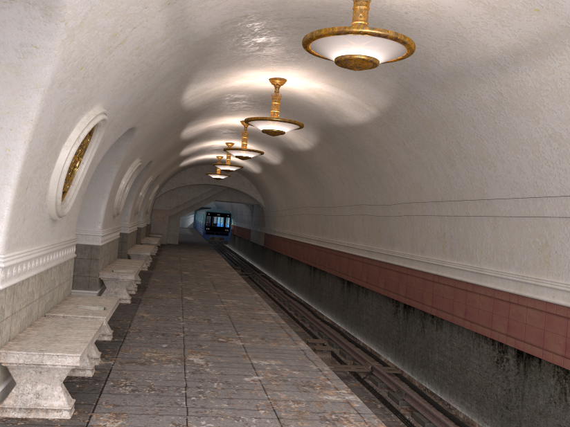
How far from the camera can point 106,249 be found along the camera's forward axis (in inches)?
447

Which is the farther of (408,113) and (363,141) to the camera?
(363,141)

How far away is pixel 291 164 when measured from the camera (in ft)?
61.4

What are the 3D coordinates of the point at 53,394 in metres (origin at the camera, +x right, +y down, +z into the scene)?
(-1.78, 1.40, 4.71)

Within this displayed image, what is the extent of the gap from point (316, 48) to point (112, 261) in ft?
28.1

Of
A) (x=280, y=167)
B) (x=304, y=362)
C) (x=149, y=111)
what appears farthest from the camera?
(x=280, y=167)

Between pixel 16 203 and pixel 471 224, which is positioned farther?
pixel 471 224

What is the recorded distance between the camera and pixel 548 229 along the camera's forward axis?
23.6ft

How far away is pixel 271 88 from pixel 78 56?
6.77 metres

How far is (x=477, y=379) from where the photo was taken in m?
8.87

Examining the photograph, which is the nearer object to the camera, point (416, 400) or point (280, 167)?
point (416, 400)

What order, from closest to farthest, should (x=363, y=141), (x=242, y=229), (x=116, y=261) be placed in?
(x=363, y=141)
(x=116, y=261)
(x=242, y=229)

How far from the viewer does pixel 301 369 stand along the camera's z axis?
695 cm

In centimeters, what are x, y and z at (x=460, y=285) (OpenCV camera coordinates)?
(268, 110, 940)

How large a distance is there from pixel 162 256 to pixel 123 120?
14.8 m

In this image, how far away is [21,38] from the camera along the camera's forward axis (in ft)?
12.8

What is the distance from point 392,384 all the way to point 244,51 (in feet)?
19.1

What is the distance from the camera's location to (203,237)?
46771 mm

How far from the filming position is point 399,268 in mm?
11965

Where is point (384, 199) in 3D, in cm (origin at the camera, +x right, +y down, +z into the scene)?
(202, -28, 1257)

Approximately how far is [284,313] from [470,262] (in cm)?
1017

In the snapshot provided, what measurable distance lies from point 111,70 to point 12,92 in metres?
1.44

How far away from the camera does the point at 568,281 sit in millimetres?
6846
